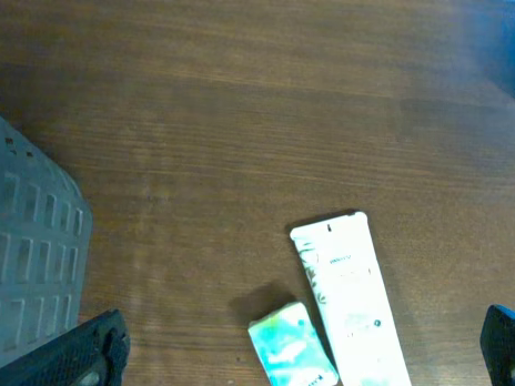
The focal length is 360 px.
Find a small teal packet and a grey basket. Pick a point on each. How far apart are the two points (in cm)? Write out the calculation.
Small teal packet: at (295, 361), depth: about 30.2 cm
Grey basket: at (21, 215), depth: about 21.4 cm
Difference across the image: about 20.5 cm
Depth difference = 30.2 - 21.4 = 8.8 cm
Straight-line distance = sqrt(difference across the image^2 + depth difference^2) = sqrt(20.5^2 + 8.8^2) = 22.3 cm
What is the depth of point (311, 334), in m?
0.31
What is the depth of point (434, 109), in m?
0.40
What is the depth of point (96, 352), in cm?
8.1
